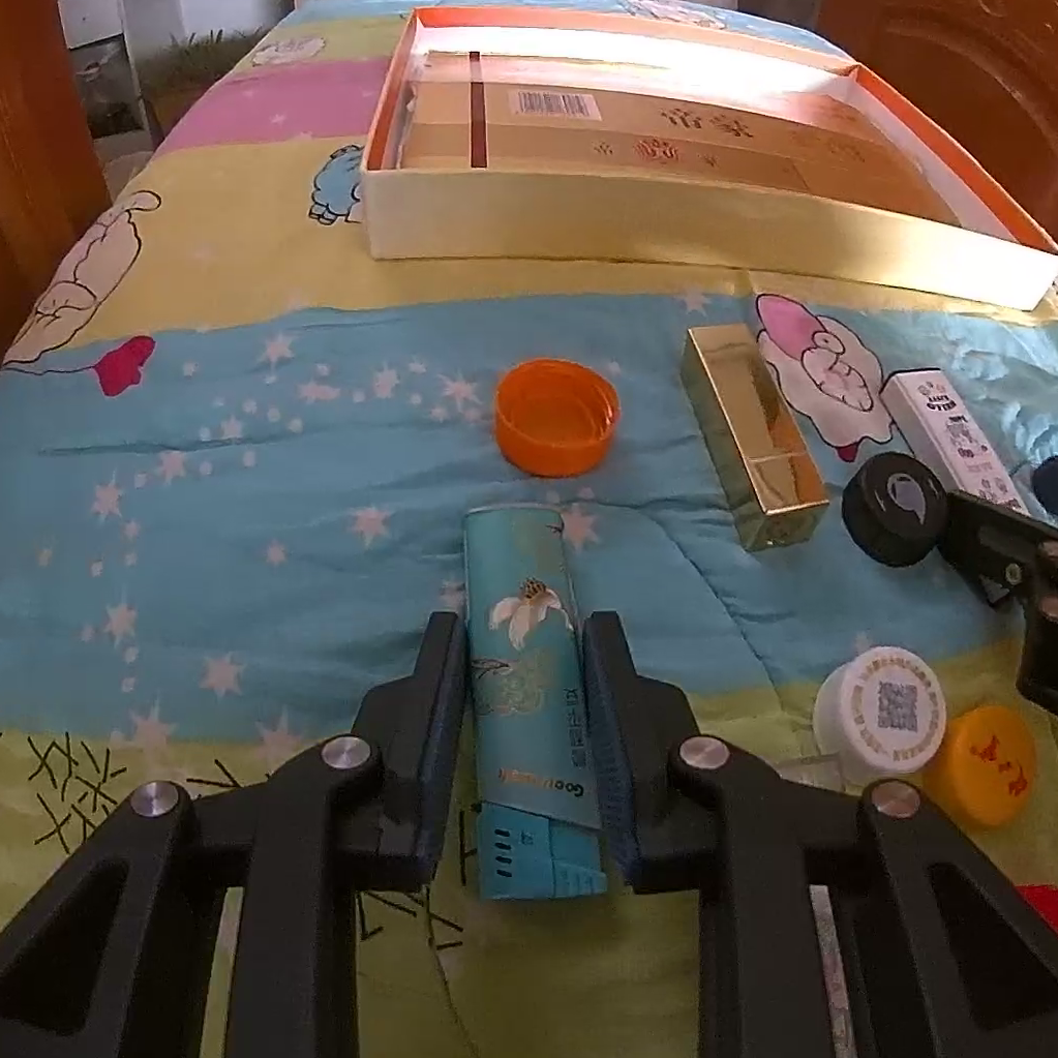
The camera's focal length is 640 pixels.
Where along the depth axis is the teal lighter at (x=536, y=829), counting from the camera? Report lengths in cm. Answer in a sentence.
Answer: The teal lighter at (x=536, y=829) lies at roughly 9.8 cm from the camera.
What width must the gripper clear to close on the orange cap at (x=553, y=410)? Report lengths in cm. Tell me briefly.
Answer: For the orange cap at (x=553, y=410), the width is 3.0 cm.
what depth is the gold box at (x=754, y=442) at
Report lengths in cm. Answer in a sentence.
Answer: Measured from the camera, the gold box at (x=754, y=442) is 14.4 cm away.
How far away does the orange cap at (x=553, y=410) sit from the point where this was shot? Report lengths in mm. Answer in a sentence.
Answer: The camera is separated from the orange cap at (x=553, y=410) by 156 mm.
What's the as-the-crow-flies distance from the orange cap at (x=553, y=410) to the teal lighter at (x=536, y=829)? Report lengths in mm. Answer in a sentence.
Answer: Measured in 3D, the distance from the orange cap at (x=553, y=410) to the teal lighter at (x=536, y=829) is 97 mm.
